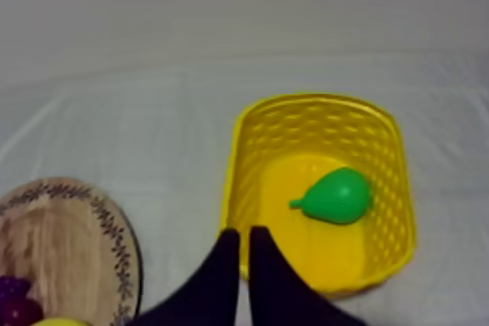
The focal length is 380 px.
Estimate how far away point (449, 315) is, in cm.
36.5
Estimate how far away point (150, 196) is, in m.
0.474
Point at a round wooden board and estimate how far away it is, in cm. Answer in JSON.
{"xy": [53, 239], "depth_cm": 43.9}
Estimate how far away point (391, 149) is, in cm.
40.1
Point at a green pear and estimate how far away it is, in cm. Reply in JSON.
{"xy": [334, 202], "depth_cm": 41.3}
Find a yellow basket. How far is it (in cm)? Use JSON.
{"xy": [305, 134], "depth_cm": 46.9}
